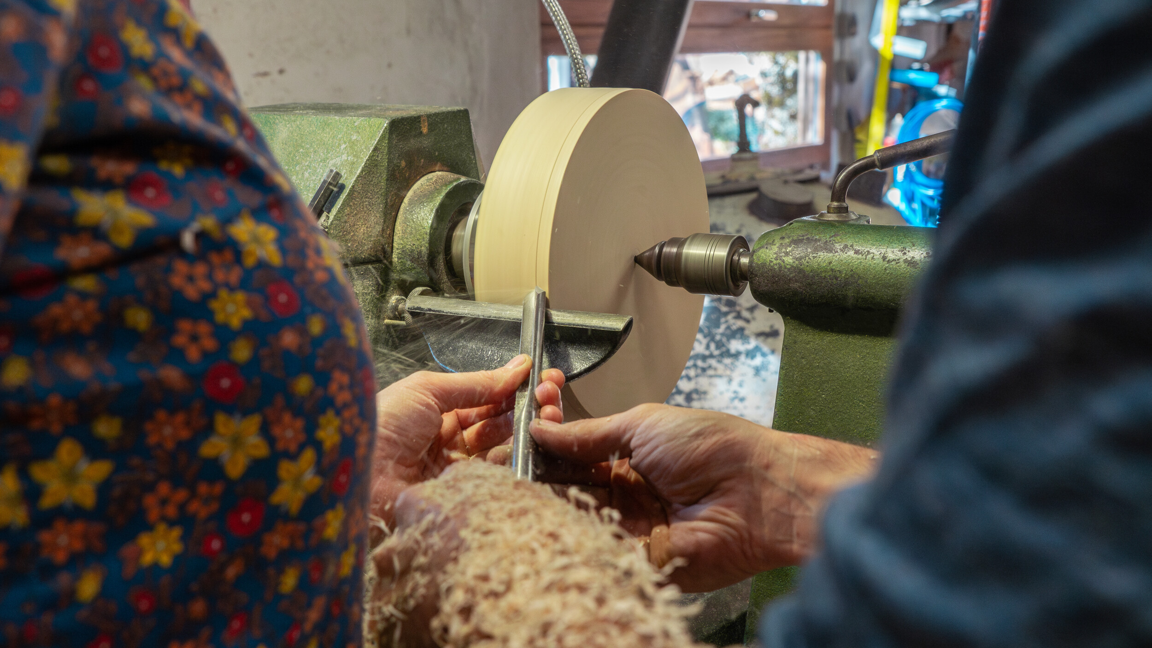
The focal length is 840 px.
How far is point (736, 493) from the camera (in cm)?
54.2
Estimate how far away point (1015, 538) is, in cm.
21.4
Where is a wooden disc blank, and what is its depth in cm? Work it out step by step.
Position in the image: (597, 228)
Endpoints: (572, 90), (631, 405)
Apparent size = sqrt((631 - 572)^2 + (405 - 90)^2) = 320 px
Physical size: about 25.1 cm
Depth = focal length * physical size / apparent size = 840 * 25.1 / 320 = 65.9 cm
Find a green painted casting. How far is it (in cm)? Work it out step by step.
Position in the image: (832, 334)
Endpoints: (749, 641), (860, 220)
Apparent size = sqrt((860 - 749)^2 + (641 - 220)^2) = 435 px
Physical size: about 33.1 cm
Depth = focal length * physical size / apparent size = 840 * 33.1 / 435 = 63.9 cm
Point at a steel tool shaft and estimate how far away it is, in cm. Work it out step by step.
Position in the image: (528, 387)
Endpoints: (521, 476), (537, 288)
Apparent size = sqrt((537 - 521)^2 + (476 - 288)^2) = 189 px
Physical size: about 12.9 cm
Depth = focal length * physical size / apparent size = 840 * 12.9 / 189 = 57.3 cm
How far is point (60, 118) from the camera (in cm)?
27.6
